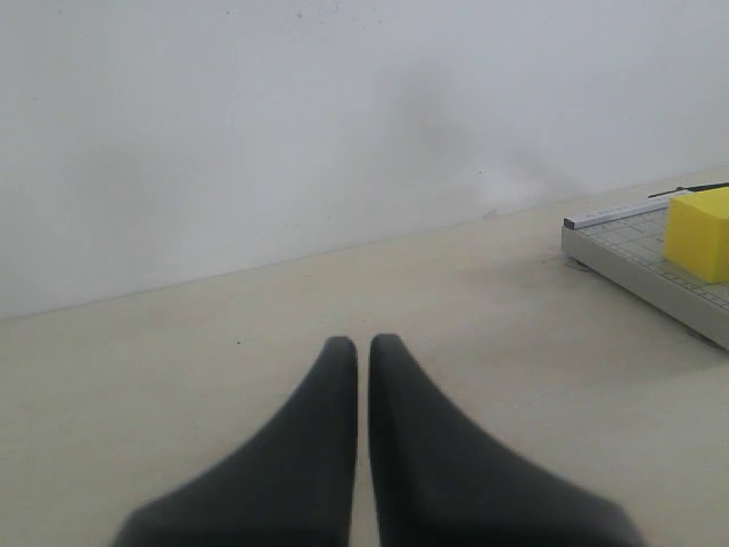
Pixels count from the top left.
Does the spot at x=224, y=162 lie farther from the camera than the spot at x=678, y=157? Format: JSON Answer: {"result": false}
quick check: the spot at x=604, y=192 or the spot at x=596, y=299 closer to cam? Format: JSON Answer: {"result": "spot at x=596, y=299"}
What is the distance between the camera and the spot at x=311, y=132, in inches? Format: JSON Answer: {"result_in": 25.5}
Quick one: the spot at x=456, y=222 nearer the lens than the spot at x=32, y=250? Format: JSON Answer: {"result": false}
Between the spot at x=678, y=157 and the spot at x=456, y=222, what's the distance, in inches? Format: JSON Answer: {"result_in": 13.6}
